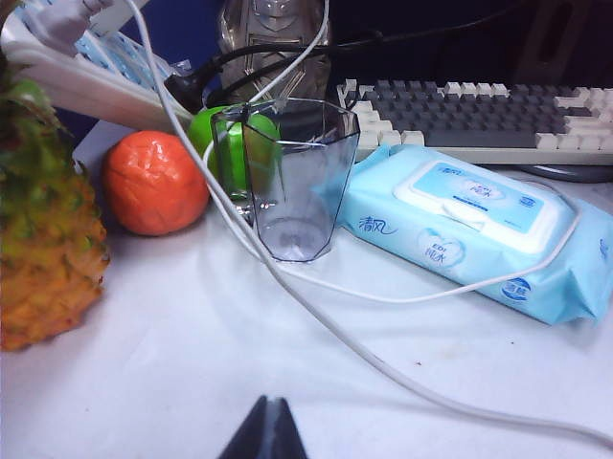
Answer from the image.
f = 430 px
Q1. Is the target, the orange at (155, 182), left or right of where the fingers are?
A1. left

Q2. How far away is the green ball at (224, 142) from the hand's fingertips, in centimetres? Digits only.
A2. 26.3

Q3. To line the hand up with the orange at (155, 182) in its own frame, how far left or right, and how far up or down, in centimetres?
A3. 10.4 left, then 3.9 down

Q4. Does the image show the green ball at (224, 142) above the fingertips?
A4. yes

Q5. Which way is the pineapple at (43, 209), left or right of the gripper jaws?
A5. left

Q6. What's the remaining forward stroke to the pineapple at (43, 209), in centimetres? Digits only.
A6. 12.4

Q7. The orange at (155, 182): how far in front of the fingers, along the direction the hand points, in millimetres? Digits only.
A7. 218

